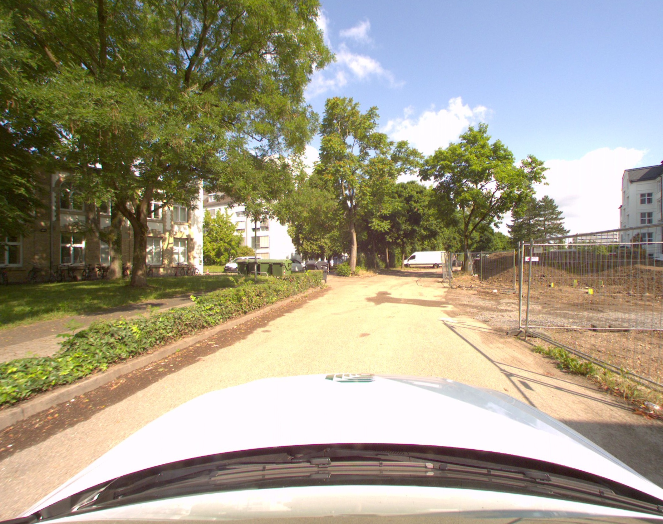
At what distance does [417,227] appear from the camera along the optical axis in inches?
1364

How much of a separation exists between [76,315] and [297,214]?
6690mm

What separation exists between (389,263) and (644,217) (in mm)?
68578

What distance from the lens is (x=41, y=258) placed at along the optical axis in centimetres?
2015

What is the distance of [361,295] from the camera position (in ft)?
45.6

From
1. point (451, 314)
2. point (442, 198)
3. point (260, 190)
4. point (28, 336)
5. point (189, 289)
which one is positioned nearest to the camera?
point (28, 336)

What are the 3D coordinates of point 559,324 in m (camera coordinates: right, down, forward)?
(5.66, 1.52, 7.25)

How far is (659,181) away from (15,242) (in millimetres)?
88414

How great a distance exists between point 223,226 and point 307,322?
39062 mm

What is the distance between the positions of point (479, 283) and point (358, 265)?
11476 mm

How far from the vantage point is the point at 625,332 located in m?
6.26

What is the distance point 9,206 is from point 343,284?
15492 millimetres

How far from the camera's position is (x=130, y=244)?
24096 mm

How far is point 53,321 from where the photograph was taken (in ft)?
24.2

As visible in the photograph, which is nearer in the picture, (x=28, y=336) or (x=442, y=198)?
(x=28, y=336)

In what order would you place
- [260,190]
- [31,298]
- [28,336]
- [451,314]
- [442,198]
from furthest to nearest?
[442,198]
[31,298]
[451,314]
[260,190]
[28,336]

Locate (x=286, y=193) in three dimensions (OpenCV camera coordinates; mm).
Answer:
(-1552, -2343, 10617)

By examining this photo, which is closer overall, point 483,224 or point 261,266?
point 261,266

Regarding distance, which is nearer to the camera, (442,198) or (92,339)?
(92,339)

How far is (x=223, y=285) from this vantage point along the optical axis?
16.3 metres

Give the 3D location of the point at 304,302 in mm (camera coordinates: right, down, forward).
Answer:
(-986, 1481, 11366)

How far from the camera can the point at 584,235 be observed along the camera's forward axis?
4.39 metres

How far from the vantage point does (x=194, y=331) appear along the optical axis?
5891mm
